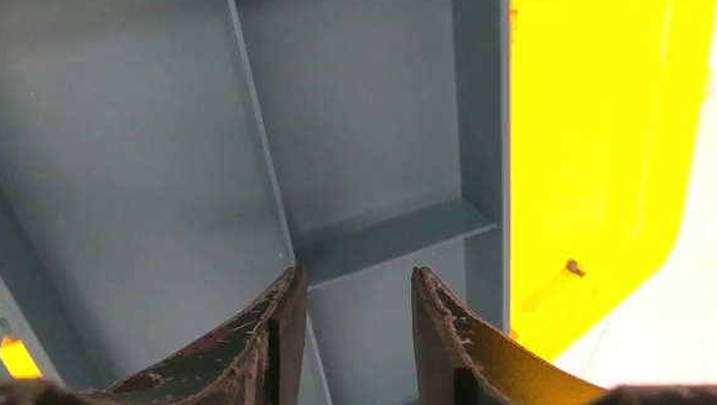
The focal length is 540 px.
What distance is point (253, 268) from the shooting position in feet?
0.628

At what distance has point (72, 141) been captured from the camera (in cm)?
15.3

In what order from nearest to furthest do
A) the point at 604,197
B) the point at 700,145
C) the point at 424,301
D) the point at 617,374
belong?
the point at 424,301 < the point at 604,197 < the point at 700,145 < the point at 617,374

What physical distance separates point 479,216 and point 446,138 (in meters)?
0.031

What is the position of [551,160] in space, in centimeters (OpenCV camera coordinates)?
(9.8, -2.1, 26.9)

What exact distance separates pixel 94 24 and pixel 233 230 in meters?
0.075

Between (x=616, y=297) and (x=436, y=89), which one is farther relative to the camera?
(x=616, y=297)

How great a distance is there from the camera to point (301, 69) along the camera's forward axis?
0.551ft

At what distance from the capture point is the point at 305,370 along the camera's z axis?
21.4 centimetres

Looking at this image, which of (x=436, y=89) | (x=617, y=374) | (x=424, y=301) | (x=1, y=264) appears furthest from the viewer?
(x=617, y=374)

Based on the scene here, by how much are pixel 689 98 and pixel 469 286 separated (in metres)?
0.173

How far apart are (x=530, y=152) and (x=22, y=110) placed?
0.208m

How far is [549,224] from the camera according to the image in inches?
11.12

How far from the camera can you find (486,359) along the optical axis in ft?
0.274

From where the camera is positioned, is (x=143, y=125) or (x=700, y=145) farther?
(x=700, y=145)

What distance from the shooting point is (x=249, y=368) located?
8.1cm

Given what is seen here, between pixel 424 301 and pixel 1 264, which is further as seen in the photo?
pixel 1 264

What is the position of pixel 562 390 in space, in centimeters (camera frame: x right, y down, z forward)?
(2.7, 2.5, 6.9)

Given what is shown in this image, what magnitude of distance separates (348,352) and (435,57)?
0.123 m

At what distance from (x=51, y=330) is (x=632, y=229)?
308mm

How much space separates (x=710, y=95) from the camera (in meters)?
0.405

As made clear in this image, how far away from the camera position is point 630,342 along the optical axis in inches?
17.79

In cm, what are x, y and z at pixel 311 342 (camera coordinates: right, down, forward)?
(-1.7, 5.3, 20.2)
